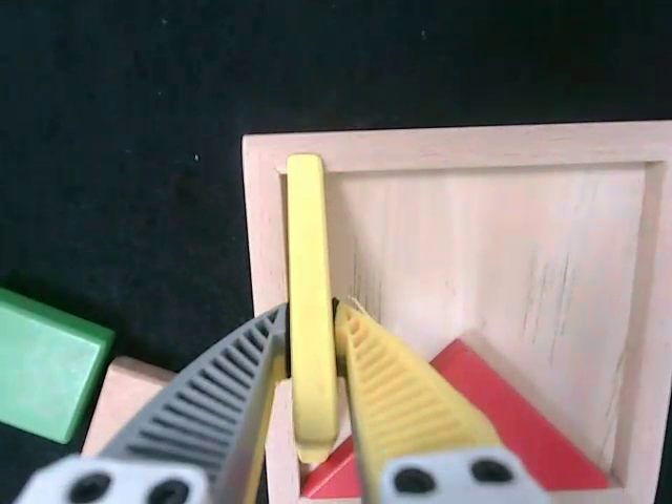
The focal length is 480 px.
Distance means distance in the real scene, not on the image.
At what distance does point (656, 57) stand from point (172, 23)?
0.401 ft

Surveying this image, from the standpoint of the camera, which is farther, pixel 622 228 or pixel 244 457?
pixel 622 228

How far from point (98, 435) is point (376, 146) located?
4.51 inches

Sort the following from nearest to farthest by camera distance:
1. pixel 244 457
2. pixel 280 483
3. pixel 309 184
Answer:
pixel 244 457
pixel 309 184
pixel 280 483

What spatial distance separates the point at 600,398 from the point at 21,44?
0.615 ft

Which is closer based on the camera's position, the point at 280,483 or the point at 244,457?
the point at 244,457

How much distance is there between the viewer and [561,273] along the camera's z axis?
0.441 feet

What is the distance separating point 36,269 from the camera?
134 mm

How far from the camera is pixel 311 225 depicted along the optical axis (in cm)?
11.5

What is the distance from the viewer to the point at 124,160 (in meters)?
0.126

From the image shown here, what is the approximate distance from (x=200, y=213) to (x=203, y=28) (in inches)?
1.83

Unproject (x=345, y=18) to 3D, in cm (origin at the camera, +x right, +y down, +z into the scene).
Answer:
(0.5, -5.5, 11.7)

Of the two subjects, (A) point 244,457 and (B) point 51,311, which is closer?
(A) point 244,457

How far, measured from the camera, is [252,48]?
0.395 ft

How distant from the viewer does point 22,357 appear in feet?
0.426

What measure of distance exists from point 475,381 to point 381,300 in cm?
3.5

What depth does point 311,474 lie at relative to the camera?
0.149m

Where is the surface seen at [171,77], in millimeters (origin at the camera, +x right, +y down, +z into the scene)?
(-39, -43, 121)

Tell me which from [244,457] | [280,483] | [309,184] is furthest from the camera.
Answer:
[280,483]

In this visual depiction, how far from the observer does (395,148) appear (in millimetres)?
122

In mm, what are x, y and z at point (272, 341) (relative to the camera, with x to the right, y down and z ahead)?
(-12, 22, 109)

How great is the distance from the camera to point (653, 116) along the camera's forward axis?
0.409 feet

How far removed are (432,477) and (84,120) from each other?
0.115 m
